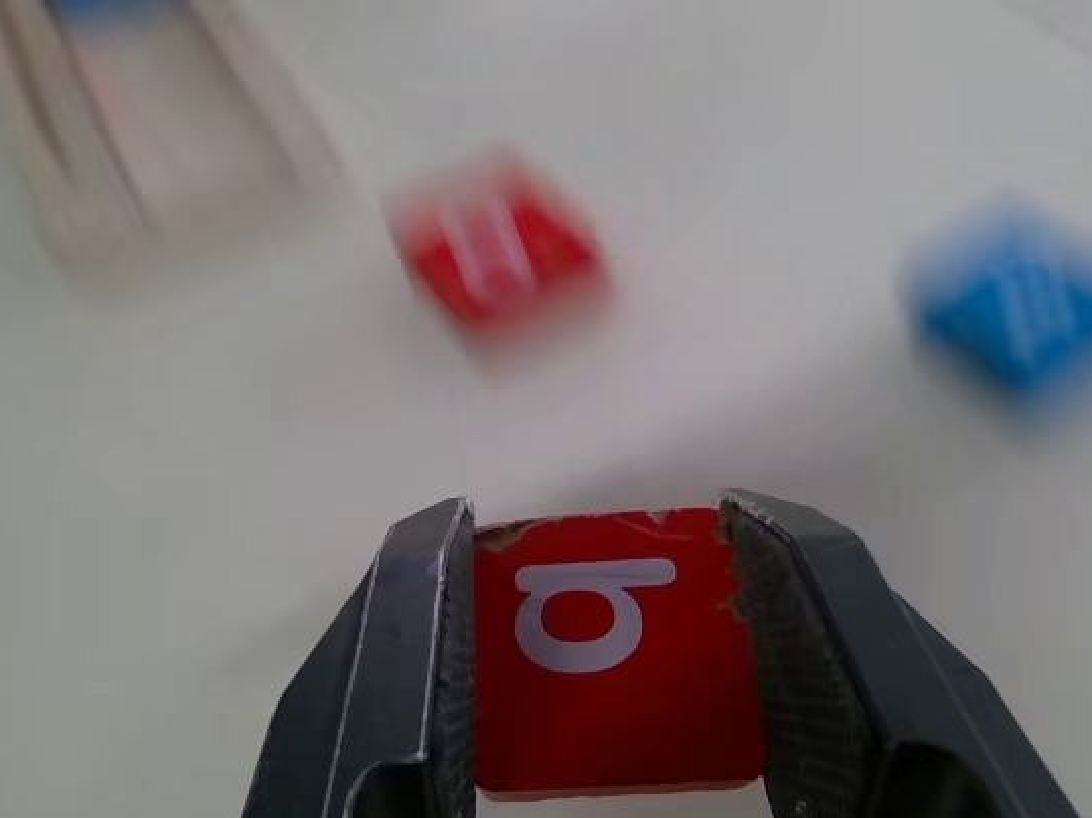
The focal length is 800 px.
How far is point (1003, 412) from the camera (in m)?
0.143
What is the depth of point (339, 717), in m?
0.062
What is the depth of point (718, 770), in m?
0.081
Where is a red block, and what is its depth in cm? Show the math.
Pixel: (614, 642)
Edges: (609, 518), (622, 791)
Span in the image = sqrt((622 - 609)^2 + (791 - 518)^2) = 273 px
True span: about 3.2 cm
Depth = focal length * true span / span in the image = 800 * 3.2 / 273 = 9.4 cm
